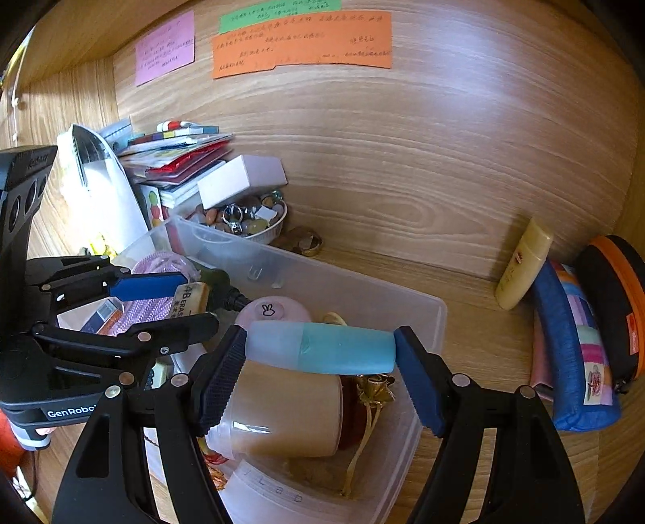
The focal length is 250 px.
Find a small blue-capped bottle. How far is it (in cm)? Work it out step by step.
Location: (320, 347)
Opposite edges: (319, 374), (322, 323)
Size in pixels = √((322 − 319)² + (374 − 323)²) = 51 px
Real size ≈ 2.4 cm
Distance = focal length × real size / size in pixels = 250 × 2.4 / 51 = 11.8 cm
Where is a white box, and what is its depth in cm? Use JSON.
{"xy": [242, 179], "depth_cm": 21.7}
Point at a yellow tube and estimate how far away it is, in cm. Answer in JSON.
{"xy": [522, 264], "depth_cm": 18.8}
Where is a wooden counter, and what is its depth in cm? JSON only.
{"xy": [464, 331], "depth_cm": 20.6}
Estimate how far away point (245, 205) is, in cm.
25.2
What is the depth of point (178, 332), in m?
0.112
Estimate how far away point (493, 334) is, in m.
0.199
